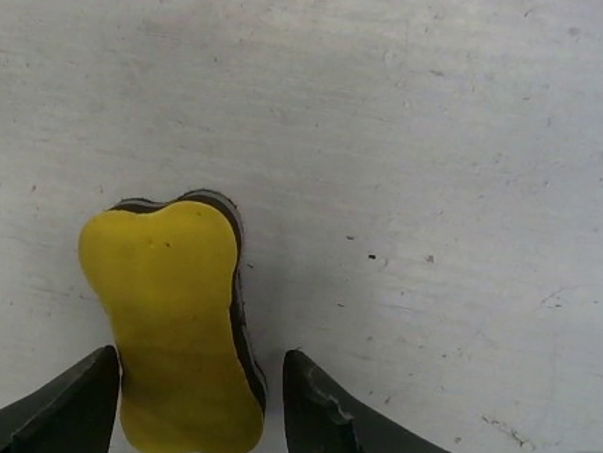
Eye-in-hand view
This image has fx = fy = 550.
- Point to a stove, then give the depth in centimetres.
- no stove in view
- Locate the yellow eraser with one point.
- (177, 328)
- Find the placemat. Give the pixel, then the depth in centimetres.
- not found
